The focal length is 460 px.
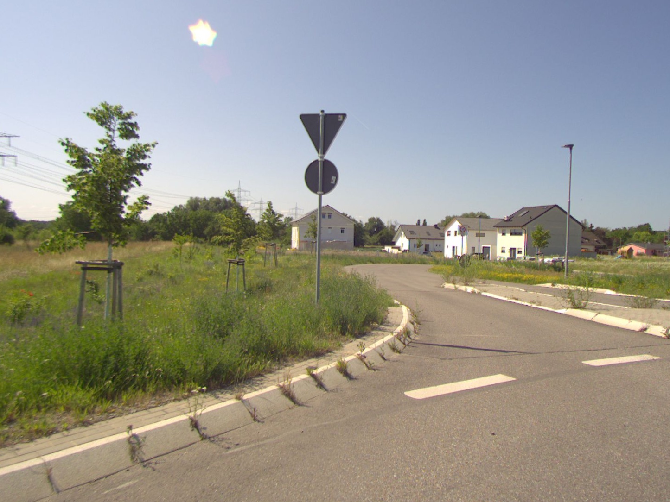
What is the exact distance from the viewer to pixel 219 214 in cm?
1857

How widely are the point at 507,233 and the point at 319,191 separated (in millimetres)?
72362

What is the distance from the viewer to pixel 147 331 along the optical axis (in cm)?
883

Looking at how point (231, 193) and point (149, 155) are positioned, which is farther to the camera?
point (231, 193)

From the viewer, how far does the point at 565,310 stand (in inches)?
447

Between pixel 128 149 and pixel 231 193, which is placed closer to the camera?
pixel 128 149

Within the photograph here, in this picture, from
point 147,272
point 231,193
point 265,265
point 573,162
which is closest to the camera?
point 231,193

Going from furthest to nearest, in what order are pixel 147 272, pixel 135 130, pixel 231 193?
pixel 147 272, pixel 231 193, pixel 135 130

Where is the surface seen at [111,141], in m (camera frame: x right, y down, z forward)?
(-3.86, -1.82, 8.06)

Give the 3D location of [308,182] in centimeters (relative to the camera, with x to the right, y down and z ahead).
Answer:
(-46, -115, 801)

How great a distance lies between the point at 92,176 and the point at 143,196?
1.75 metres

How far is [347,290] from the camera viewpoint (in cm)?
831

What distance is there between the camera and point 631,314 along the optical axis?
9.80 m

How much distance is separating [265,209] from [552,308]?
21868mm

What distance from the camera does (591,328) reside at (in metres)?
8.89

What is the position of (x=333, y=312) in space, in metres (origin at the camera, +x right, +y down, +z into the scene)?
(-0.01, 0.94, 7.26)

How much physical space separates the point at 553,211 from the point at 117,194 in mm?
72700

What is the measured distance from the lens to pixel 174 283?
2185cm

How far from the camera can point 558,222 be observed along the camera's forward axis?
70138 mm

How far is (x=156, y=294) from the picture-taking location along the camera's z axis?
17.5 metres

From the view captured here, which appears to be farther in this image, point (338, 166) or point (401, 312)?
point (401, 312)

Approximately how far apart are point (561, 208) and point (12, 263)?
2745 inches

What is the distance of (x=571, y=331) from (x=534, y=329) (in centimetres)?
64
